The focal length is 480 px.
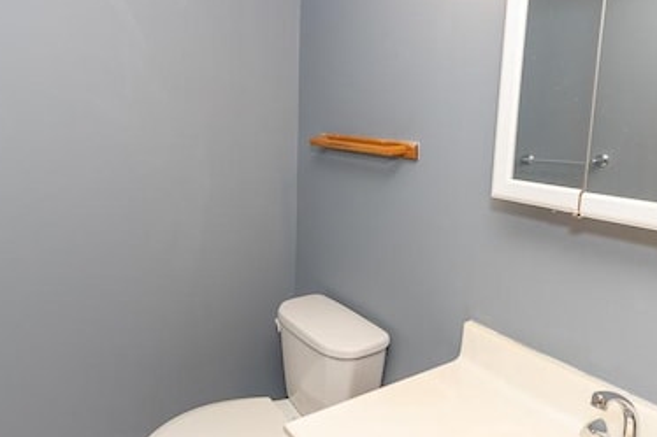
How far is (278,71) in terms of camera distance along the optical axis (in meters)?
1.84

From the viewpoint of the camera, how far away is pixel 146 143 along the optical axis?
1644mm

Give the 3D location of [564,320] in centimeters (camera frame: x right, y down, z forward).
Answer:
(51, 22, 103)

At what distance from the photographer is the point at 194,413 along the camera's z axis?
156 cm

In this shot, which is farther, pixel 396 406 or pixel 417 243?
pixel 417 243

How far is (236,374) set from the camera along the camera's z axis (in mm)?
1979

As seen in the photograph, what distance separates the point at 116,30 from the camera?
1.53 m

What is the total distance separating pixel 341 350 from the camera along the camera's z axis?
4.63 feet

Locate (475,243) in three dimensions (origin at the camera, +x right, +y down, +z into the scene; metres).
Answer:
(0.37, 0.06, 1.20)

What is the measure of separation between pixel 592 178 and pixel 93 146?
1443 mm

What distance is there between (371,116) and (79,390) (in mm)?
1364

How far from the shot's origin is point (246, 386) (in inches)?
79.3

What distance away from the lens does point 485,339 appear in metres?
1.17

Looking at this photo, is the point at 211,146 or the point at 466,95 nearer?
the point at 466,95

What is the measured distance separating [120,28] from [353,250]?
105 cm

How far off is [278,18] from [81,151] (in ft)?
2.80

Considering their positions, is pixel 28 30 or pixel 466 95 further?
pixel 28 30

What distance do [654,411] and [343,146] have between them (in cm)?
105

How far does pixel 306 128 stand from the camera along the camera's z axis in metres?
1.86

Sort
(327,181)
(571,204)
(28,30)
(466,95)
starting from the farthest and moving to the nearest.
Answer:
(327,181) > (28,30) > (466,95) > (571,204)

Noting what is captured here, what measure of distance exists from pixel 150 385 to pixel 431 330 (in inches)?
43.1

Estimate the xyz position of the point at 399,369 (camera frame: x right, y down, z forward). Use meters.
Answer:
(0.22, 0.46, 1.47)

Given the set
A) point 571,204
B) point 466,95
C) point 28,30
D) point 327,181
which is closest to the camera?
point 571,204
